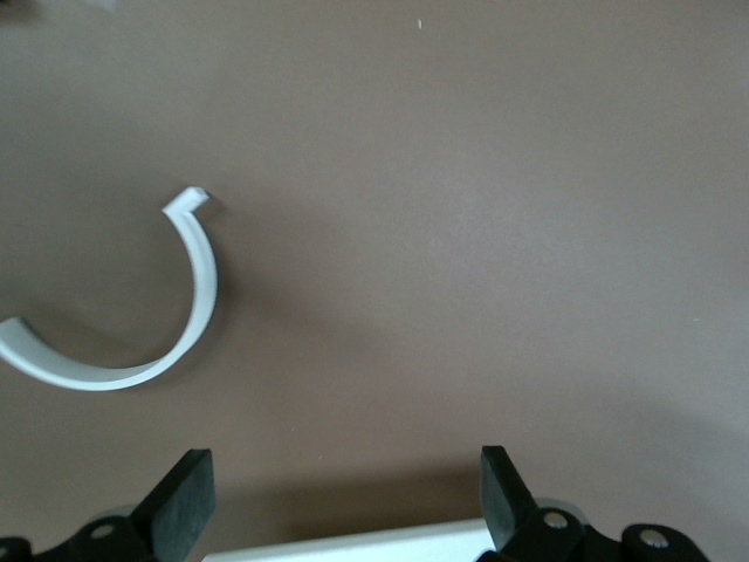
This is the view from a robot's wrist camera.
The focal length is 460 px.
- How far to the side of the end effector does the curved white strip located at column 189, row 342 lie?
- Left: 12.9 cm.
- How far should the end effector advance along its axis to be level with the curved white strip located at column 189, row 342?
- 16.9 cm.
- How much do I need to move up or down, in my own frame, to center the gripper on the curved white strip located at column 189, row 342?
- Up: 0.6 cm.
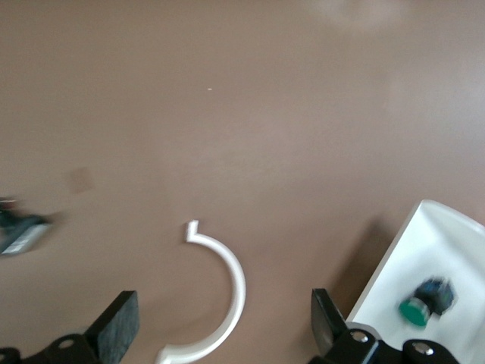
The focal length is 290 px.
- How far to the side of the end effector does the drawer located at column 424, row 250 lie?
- Right: 30.3 cm.
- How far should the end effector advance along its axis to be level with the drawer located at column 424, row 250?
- 30.6 cm.
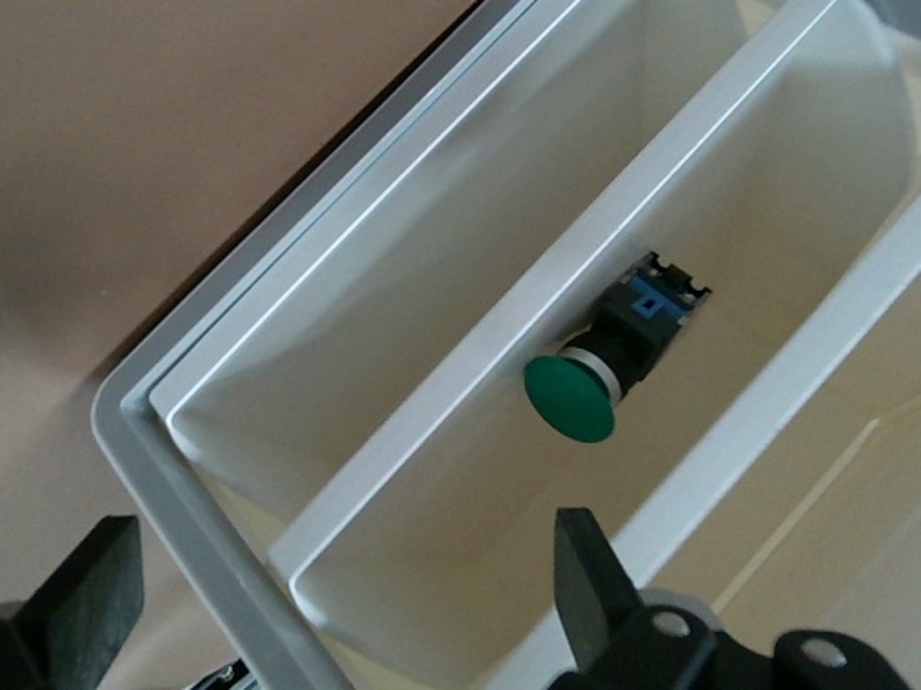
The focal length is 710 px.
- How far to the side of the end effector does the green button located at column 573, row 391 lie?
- Right: 7.2 cm.
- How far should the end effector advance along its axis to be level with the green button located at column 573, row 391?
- 8.2 cm.
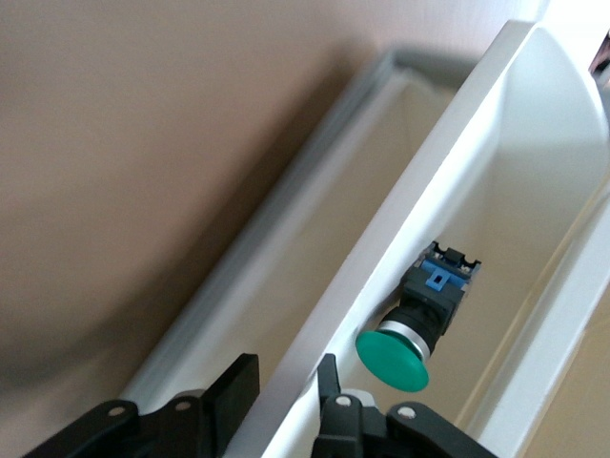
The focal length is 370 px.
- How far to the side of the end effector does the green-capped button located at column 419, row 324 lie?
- Right: 6.3 cm.
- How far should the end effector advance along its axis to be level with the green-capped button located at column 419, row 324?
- 1.1 cm.
